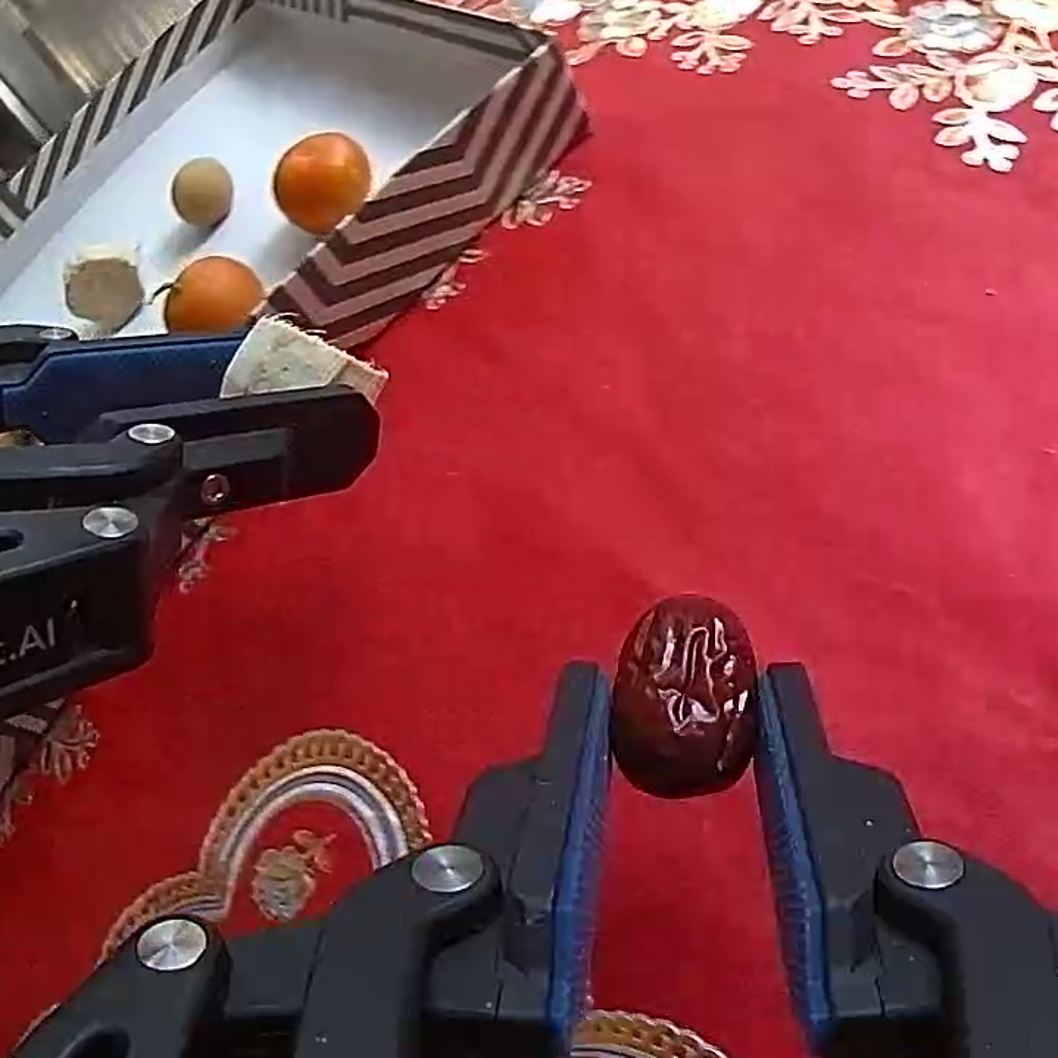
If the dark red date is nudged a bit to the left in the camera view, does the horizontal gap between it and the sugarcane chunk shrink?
Yes
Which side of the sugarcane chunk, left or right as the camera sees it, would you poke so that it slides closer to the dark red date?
Left
